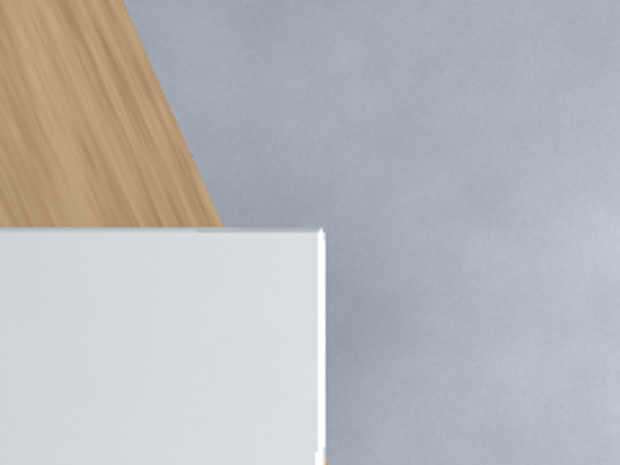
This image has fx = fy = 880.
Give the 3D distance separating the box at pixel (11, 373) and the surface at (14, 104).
Roughly 0.077 meters
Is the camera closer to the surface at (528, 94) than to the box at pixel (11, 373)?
No
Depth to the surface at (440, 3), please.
Roughly 0.209 meters
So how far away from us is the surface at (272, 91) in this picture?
Roughly 0.209 meters
